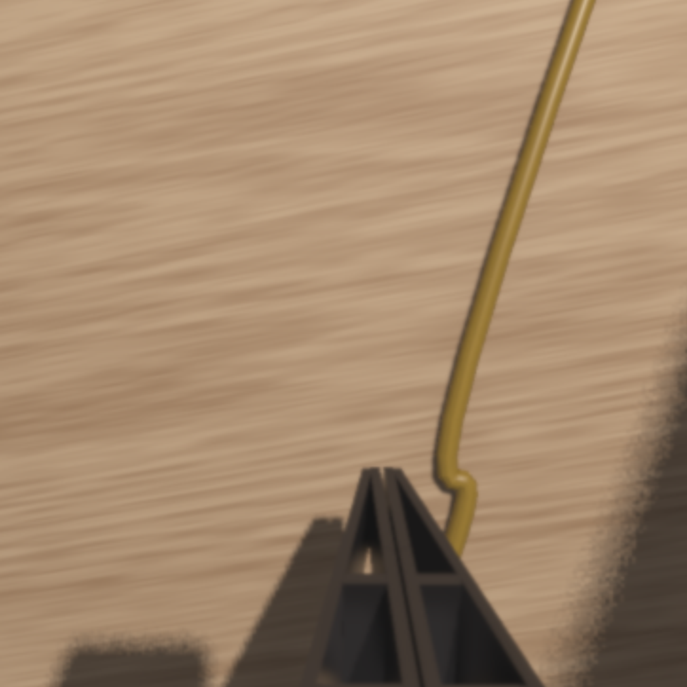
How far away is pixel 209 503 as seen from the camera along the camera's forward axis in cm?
16.4

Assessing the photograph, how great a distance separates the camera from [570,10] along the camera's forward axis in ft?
0.483

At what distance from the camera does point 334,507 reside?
164mm

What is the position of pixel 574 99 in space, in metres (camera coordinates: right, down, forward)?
(0.058, -0.062, 0.153)

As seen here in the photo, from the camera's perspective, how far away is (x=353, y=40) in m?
0.151

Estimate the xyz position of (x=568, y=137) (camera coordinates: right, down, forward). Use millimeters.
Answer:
(57, -52, 154)

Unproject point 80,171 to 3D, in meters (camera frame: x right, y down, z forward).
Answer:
(-0.069, -0.045, 0.154)

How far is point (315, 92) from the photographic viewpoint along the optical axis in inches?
5.98

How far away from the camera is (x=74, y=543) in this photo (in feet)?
0.541

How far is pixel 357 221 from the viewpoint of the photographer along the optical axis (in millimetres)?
156

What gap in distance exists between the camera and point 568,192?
6.12 inches

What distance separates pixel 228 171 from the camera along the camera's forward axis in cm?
15.4
